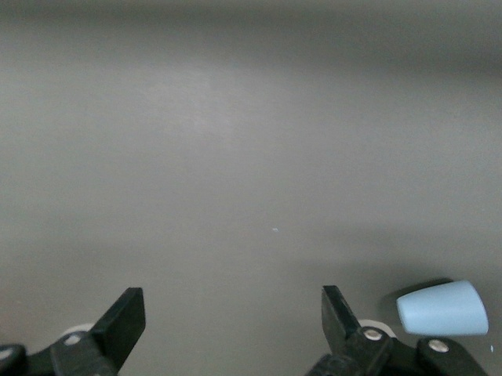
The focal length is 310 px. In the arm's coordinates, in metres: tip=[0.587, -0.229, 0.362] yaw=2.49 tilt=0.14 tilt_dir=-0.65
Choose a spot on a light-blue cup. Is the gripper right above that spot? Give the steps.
Light-blue cup: pixel (449, 309)
Spot straight below the gripper: (276, 208)
Error right in the picture ≈ 0.255 m
Error up in the picture ≈ -0.144 m
Picture right, in the arm's axes = (cos(yaw), sin(yaw)) = (cos(2.49), sin(2.49)) = (-0.795, 0.606)
Picture up, in the arm's axes = (-sin(yaw), cos(yaw)) = (-0.606, -0.795)
Move = error right × picture right + error up × picture up = 0.255 × (-0.795, 0.606) + (-0.144) × (-0.606, -0.795) = (-0.115, 0.269) m
New position = tip + move = (0.587, -0.229) + (-0.115, 0.269) = (0.472, 0.040) m
Length of the move = √((-0.115)² + 0.269²) = 0.293 m
Lined up (within 0.02 m)? 0.293 ≥ 0.02, so no
